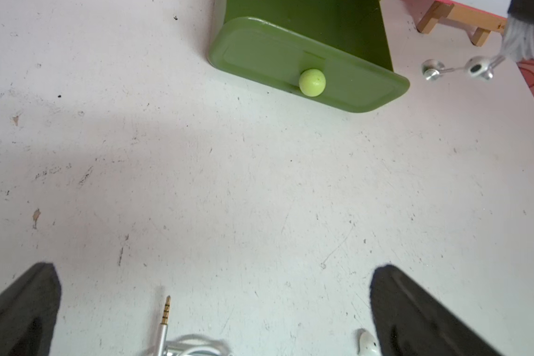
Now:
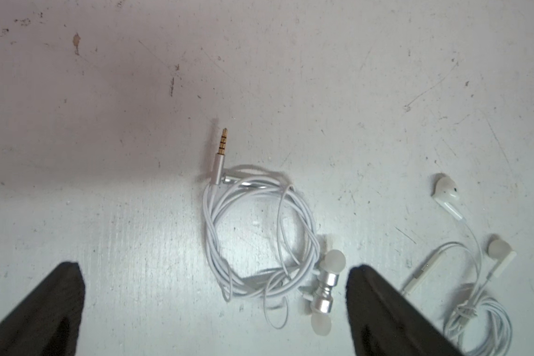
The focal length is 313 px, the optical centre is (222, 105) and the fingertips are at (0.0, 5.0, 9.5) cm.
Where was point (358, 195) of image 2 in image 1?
out of view
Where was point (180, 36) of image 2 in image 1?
[132, 208]
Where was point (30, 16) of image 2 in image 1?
out of view
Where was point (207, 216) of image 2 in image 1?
out of view
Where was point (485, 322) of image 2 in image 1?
out of view
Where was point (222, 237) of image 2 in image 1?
out of view
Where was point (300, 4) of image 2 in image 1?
[230, 180]
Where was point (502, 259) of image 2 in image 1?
out of view
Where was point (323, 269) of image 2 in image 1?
out of view
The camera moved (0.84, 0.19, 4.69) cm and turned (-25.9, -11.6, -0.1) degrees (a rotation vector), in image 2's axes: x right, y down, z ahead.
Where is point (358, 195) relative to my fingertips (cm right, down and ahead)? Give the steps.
Match in image 1: out of view, so can't triangulate
Depth by eye ≈ 20.9 cm
Right of the camera ≈ 9.1 cm
Down from the camera ≈ 5.6 cm
From the fingertips = (right, down, depth) − fingertips = (9.1, 5.6, 20.9) − (0.0, 5.0, 9.5) = (9.1, 0.6, 11.4) cm
Would the fingertips close on that exact spot? no
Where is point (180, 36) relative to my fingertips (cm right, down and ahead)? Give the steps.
Match in image 1: (132, 208)
Lens distortion: small, but non-square pixels can throw off triangulation
Depth by eye ≈ 18.4 cm
Right of the camera ≈ -2.4 cm
Down from the camera ≈ -3.8 cm
From the fingertips = (right, down, depth) − fingertips = (-2.4, -3.8, 18.4) − (0.0, 5.0, 9.5) = (-2.4, -8.8, 8.9) cm
Would the fingertips close on that exact spot? no
